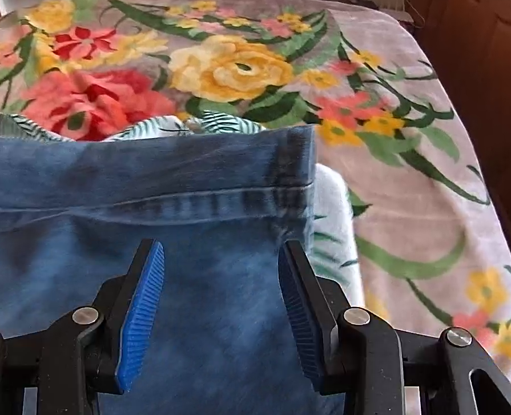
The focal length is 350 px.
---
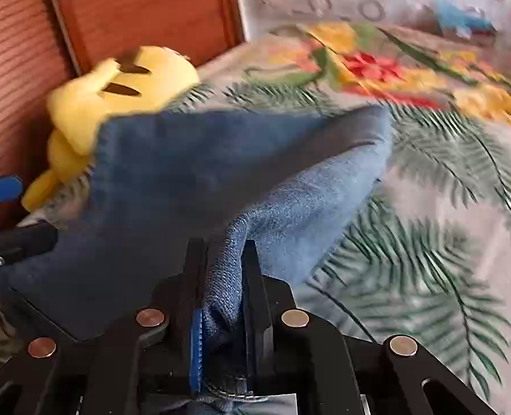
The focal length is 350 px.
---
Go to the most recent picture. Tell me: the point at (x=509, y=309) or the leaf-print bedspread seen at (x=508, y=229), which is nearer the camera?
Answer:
point at (x=509, y=309)
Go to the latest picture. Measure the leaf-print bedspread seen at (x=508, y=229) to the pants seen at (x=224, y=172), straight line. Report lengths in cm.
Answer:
27.0
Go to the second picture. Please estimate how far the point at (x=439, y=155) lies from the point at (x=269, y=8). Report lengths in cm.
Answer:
209.0
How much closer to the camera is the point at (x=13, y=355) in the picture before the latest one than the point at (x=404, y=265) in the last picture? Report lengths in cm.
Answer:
20.6
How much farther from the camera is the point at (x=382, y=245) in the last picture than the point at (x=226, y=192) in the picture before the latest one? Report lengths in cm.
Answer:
10.0
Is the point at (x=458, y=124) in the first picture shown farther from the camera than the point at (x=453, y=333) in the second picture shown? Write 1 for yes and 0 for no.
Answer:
1
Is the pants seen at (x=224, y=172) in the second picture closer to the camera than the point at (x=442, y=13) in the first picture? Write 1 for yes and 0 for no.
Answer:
1
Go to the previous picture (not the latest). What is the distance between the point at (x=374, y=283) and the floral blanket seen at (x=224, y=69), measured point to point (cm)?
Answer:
56.5
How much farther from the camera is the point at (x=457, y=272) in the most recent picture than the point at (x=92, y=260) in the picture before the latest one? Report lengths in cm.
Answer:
9.0
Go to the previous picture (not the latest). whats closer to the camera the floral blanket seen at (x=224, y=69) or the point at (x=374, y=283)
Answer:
point at (x=374, y=283)
